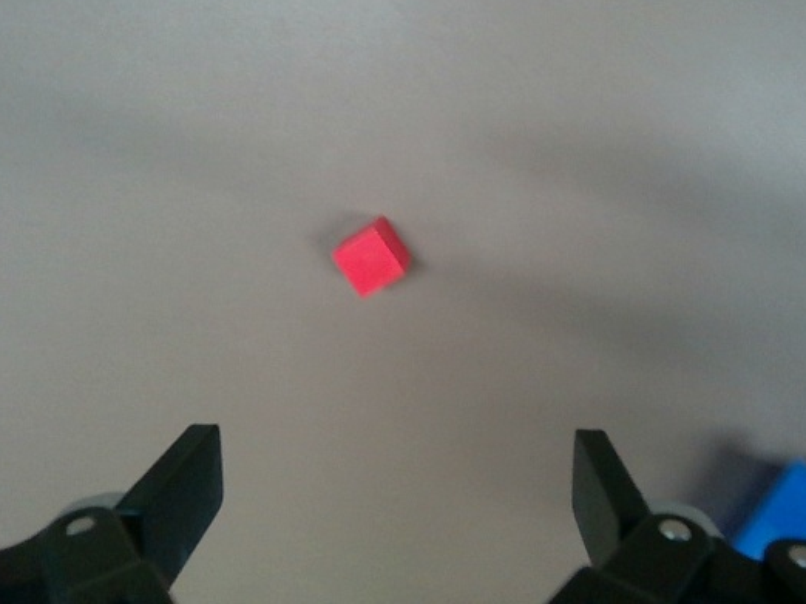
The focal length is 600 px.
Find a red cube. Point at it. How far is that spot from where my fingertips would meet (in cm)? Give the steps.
Where the fingertips would meet: at (398, 466), depth ~ 16.4 cm
Red cube: at (371, 257), depth ~ 37.7 cm
Forward = object depth - fingertip depth = 37.7 - 16.4 = 21.3 cm
Right of the fingertips ~ -3.0 cm
Down from the fingertips ~ -5.1 cm
Straight-line distance = sqrt(forward**2 + right**2 + down**2) = sqrt(21.3**2 + (-3.0)**2 + (-5.1)**2) = 22.1 cm
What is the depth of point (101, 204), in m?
0.414
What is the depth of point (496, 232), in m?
0.398
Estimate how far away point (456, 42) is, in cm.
36.8
